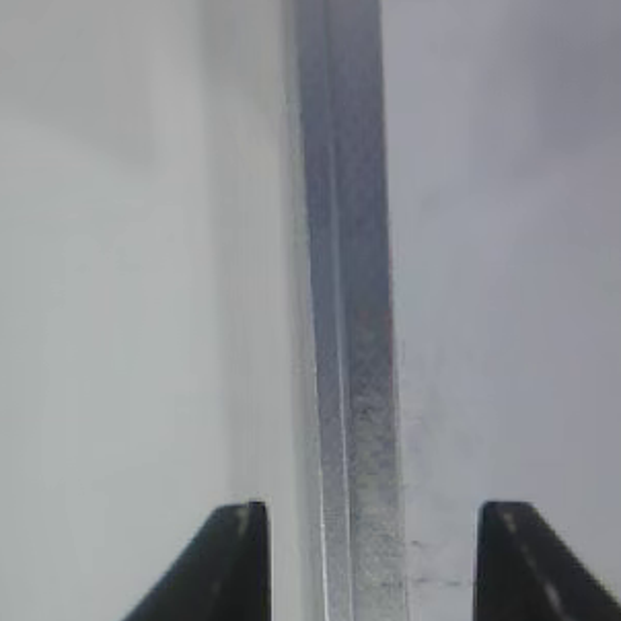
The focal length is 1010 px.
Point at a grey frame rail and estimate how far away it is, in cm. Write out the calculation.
Position in the image: (352, 364)
Edge pixels: (314, 344), (394, 341)
Size in pixels = sqrt((394 - 314)^2 + (344 - 341)^2) = 80 px
Actual size ≈ 1.6 cm
Distance = focal length * actual size / size in pixels = 1010 * 1.6 / 80 = 20.2 cm
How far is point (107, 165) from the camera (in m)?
0.191
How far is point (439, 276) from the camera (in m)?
0.201
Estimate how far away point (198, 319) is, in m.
0.195
